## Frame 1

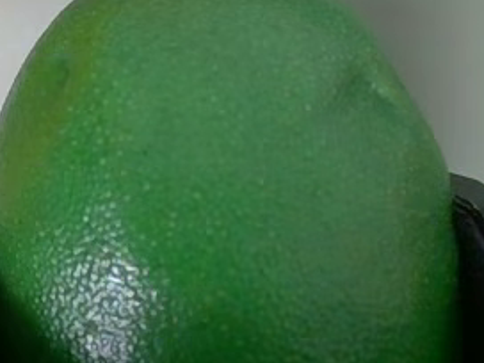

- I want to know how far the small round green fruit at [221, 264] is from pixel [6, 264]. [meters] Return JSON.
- {"answer_m": 0.022}
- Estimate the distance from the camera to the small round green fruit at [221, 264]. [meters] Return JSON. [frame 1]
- {"answer_m": 0.063}
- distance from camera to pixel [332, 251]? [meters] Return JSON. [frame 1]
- {"answer_m": 0.066}
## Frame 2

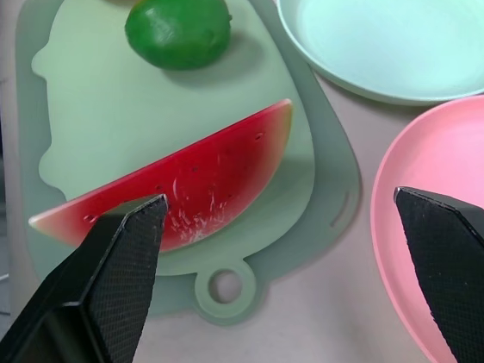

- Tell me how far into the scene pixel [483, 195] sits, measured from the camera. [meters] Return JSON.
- {"answer_m": 0.197}
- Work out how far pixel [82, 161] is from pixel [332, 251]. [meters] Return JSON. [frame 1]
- {"answer_m": 0.024}
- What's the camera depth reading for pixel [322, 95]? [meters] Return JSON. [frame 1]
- {"answer_m": 0.069}
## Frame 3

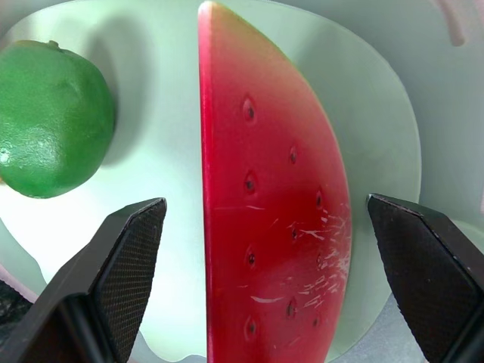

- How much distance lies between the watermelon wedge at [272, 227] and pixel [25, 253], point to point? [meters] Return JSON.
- {"answer_m": 0.221}
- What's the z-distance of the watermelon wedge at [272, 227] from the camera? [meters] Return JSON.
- {"answer_m": 0.076}
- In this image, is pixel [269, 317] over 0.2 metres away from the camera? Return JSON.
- {"answer": false}
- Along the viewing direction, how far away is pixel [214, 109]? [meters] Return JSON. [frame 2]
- {"answer_m": 0.234}
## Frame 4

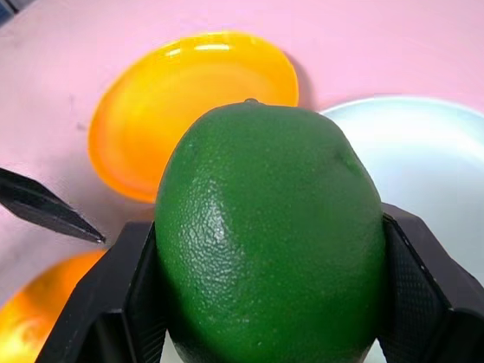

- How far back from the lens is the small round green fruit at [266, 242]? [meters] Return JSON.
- {"answer_m": 0.065}
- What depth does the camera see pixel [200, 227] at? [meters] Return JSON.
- {"answer_m": 0.068}
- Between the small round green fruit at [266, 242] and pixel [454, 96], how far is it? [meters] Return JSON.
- {"answer_m": 0.258}
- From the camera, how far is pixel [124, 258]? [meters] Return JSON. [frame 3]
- {"answer_m": 0.069}
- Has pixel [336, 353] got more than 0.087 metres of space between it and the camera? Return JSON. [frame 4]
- {"answer": false}
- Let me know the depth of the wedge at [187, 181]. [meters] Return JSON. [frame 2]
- {"answer_m": 0.158}
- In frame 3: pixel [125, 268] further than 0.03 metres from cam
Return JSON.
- {"answer": true}
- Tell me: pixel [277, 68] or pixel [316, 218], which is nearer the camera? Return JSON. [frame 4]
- {"answer": "pixel [316, 218]"}
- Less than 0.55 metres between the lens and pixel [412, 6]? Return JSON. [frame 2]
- {"answer": true}
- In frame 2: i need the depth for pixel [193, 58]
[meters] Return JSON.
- {"answer_m": 0.222}
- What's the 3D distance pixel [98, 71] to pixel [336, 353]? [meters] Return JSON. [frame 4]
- {"answer_m": 0.422}
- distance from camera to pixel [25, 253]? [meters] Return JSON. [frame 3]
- {"answer_m": 0.218}
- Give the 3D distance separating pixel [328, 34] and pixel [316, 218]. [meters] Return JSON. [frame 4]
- {"answer_m": 0.309}
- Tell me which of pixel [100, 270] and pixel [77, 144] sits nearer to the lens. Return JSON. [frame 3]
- {"answer": "pixel [100, 270]"}
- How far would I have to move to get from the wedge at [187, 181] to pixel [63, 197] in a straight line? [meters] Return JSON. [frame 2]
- {"answer_m": 0.105}
